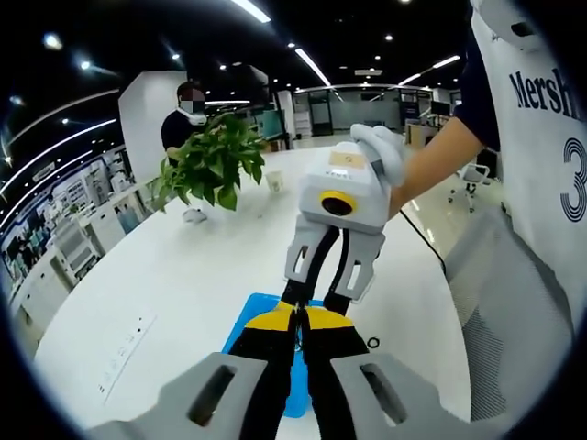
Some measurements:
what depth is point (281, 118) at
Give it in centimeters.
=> 160.6 cm
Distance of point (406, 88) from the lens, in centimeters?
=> 439.1 cm
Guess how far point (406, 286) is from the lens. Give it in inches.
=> 11.9 in
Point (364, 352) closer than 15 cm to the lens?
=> yes
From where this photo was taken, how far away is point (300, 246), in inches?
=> 7.1 in
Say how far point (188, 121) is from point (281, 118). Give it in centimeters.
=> 85.0 cm
